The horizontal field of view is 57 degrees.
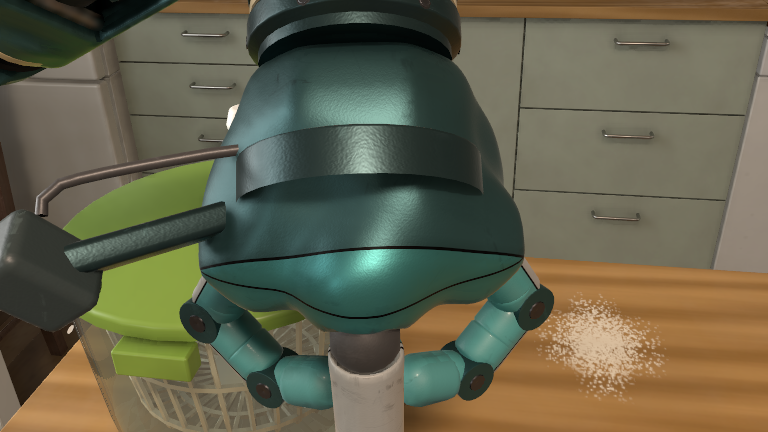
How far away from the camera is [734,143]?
76.48 inches

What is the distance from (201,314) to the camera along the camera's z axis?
26.3 cm

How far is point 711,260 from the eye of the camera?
2.122 meters

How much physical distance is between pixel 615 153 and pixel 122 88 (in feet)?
4.915

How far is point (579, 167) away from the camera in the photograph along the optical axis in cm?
205.2

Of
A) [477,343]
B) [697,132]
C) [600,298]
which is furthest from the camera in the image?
[697,132]

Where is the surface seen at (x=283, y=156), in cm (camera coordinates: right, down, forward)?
(-2.3, -1.4, 16.5)

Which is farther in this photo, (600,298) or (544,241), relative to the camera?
(544,241)

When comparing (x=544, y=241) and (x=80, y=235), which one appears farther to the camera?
(x=544, y=241)

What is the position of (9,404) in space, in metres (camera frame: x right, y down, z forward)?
(-0.749, 0.377, 1.421)

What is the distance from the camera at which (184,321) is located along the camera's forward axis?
270mm

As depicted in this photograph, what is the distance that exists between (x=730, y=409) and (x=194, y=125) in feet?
6.231

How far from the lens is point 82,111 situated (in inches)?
83.92

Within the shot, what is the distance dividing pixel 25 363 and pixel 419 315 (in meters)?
2.147

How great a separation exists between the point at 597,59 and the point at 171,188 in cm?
156.2

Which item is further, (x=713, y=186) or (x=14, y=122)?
(x=14, y=122)

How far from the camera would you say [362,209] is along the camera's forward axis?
0.562 ft

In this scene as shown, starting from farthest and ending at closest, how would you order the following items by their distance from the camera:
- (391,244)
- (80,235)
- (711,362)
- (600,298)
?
(600,298) > (711,362) > (80,235) > (391,244)

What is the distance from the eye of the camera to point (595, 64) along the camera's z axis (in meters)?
1.905

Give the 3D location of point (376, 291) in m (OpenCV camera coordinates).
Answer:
(-0.002, 0.018, 0.169)

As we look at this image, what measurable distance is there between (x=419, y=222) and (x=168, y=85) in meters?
2.125

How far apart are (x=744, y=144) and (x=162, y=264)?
1849 millimetres

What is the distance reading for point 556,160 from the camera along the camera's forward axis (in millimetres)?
2054
